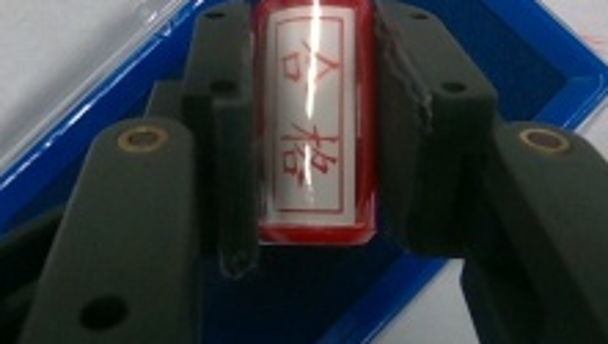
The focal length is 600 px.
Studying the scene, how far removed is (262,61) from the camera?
0.350 feet

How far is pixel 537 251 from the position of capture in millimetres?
68

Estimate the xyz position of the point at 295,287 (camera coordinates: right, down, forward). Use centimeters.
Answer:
(-0.2, 2.5, 13.4)

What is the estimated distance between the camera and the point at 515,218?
7.4cm

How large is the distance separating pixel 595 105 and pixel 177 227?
0.11 m

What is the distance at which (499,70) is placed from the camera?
0.14 meters

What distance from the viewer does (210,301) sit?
0.13 metres

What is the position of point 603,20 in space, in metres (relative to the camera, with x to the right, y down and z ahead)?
(0.077, -0.039, 0.154)

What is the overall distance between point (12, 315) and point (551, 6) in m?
0.14

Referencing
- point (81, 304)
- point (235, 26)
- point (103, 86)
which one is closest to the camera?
point (81, 304)

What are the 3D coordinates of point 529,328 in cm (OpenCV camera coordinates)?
(2.7, 1.9, 7.6)

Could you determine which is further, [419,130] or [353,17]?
[353,17]

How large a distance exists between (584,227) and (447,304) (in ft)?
0.28

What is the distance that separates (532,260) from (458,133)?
0.070 feet

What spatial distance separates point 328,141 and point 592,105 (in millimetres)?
69

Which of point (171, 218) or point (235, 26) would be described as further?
point (235, 26)

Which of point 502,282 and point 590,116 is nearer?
point 502,282

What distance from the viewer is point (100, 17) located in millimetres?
149

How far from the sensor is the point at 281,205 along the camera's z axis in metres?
0.10

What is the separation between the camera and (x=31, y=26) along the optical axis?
0.15m

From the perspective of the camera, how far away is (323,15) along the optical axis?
0.341 feet

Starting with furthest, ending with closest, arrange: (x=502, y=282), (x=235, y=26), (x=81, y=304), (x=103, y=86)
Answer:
(x=103, y=86)
(x=235, y=26)
(x=502, y=282)
(x=81, y=304)
